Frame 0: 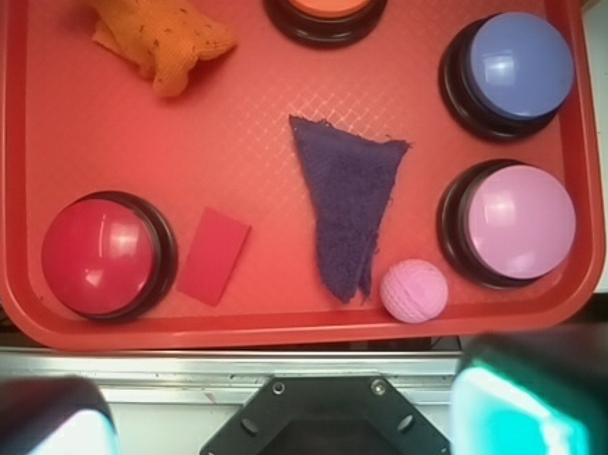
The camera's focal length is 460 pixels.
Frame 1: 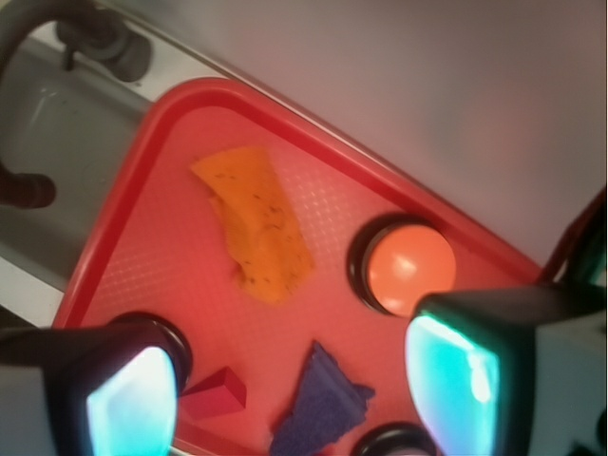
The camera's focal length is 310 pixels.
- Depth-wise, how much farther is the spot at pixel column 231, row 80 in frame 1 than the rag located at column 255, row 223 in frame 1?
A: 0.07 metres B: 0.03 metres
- B
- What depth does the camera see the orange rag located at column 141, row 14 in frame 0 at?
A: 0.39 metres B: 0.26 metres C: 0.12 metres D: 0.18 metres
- B
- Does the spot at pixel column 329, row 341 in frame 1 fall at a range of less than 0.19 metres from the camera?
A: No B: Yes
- A
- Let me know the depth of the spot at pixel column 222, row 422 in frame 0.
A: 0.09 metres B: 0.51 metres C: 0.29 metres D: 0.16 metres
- C
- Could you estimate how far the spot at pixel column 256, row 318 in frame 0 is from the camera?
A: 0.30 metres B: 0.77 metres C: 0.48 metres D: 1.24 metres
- A
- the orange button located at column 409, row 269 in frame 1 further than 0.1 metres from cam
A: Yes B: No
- A
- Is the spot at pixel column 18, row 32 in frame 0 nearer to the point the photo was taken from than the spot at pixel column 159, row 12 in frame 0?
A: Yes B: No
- B
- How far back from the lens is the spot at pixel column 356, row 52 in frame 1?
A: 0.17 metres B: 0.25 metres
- B
